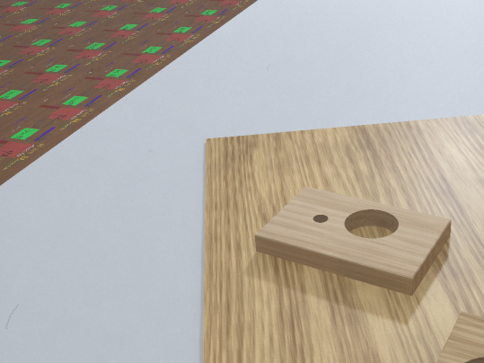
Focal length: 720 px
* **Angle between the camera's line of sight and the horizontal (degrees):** 29
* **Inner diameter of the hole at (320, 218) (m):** 0.008
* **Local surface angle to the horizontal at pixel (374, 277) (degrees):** 90
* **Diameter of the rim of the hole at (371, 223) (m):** 0.027
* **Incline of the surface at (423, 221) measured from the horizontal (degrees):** 0
